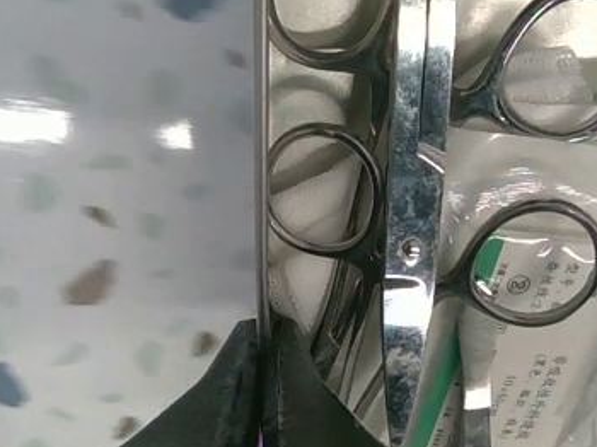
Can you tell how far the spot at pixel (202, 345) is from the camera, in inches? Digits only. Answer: 10.0
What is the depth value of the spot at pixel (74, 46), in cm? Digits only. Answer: 19.5
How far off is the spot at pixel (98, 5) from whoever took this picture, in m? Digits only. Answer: 0.192
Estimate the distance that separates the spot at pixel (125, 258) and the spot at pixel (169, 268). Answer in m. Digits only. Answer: 0.016
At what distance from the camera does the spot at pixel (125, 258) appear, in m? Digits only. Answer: 0.230
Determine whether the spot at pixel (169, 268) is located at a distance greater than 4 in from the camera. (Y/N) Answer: Y
